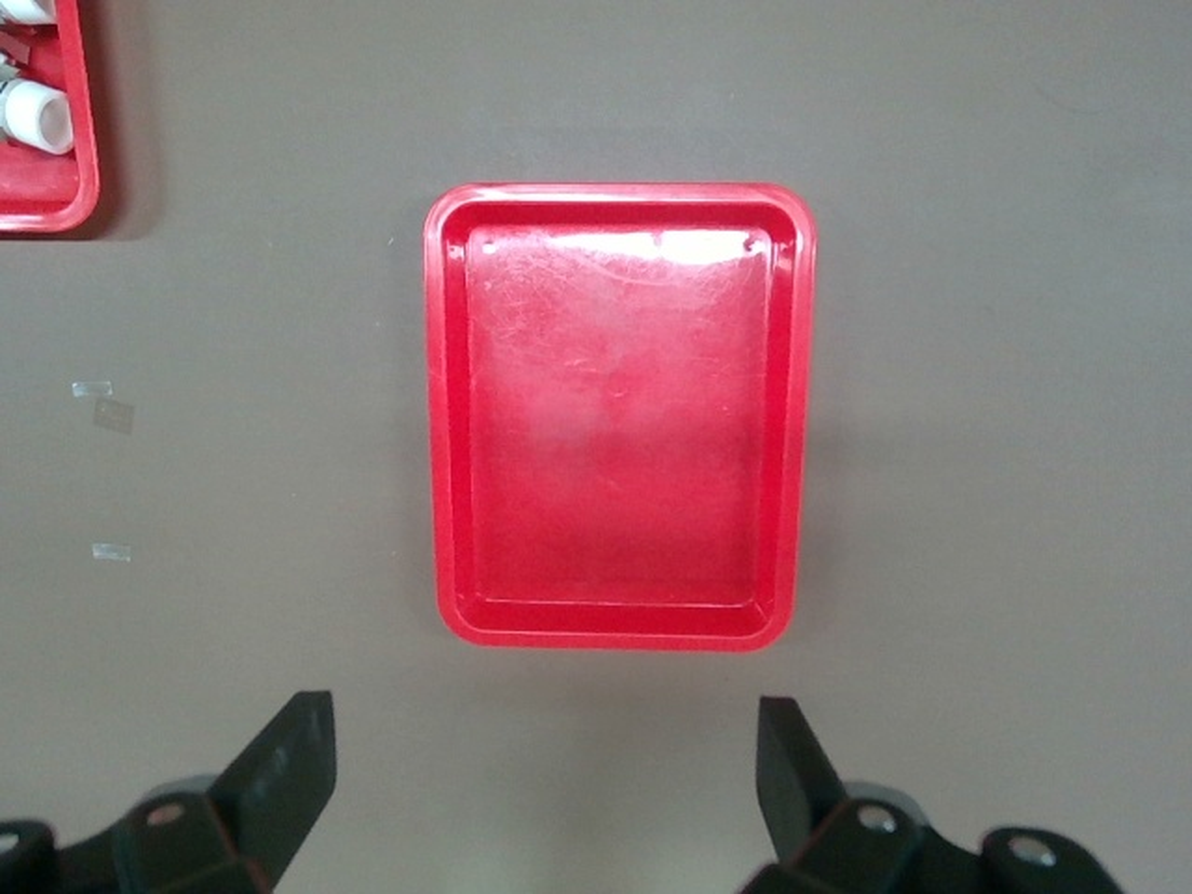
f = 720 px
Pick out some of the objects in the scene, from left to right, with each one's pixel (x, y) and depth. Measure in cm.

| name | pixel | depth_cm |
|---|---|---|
| red plastic tray | [40, 190] | 51.6 |
| red plastic tray | [619, 373] | 53.0 |

